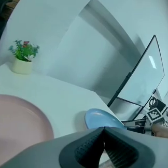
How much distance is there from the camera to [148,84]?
1040mm

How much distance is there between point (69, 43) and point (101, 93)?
0.80 m

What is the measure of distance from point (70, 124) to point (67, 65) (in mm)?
627

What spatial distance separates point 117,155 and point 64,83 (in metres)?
0.62

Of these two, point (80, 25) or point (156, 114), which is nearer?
point (156, 114)

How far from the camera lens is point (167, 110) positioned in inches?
64.06

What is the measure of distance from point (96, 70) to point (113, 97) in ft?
1.25

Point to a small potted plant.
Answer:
[23, 57]

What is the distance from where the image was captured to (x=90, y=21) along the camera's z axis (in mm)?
671

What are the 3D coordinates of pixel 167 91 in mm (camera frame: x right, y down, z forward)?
(4251, 334, 2603)

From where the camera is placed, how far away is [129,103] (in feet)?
5.32

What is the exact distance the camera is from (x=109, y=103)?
0.86 m

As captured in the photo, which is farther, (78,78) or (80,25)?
(78,78)

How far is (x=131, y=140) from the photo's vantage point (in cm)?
5.3

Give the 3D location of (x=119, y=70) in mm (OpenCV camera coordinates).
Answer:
(512, -202, 1064)

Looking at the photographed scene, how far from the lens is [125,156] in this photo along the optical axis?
4.8 centimetres

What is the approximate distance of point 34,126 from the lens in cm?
21.2

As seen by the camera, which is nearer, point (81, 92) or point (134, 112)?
point (81, 92)
